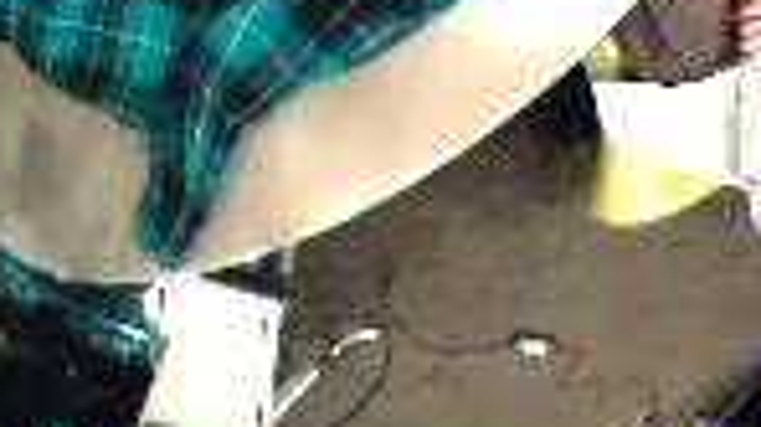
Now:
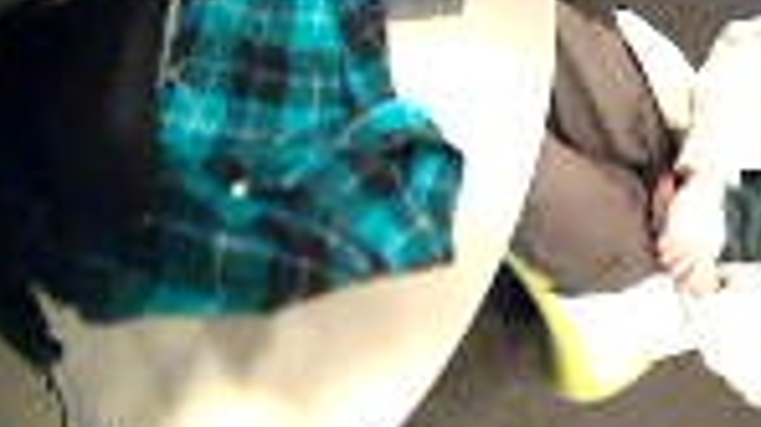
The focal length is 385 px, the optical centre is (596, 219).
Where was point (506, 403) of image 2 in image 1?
[529, 224]
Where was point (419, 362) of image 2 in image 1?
[542, 64]
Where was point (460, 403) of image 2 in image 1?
[487, 213]
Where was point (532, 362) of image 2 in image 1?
[559, 188]
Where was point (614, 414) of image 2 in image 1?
[620, 261]
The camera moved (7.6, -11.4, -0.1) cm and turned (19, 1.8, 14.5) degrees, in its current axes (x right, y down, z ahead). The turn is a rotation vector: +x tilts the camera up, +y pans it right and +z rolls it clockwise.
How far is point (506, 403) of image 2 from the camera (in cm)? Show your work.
Match in image 1: (529, 224)
Lens distortion: too large to triangulate
Depth ≈ 107.6 cm
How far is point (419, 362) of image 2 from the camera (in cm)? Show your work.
Match in image 1: (542, 64)
Lens distortion: too large to triangulate
Depth ≈ 26.6 cm
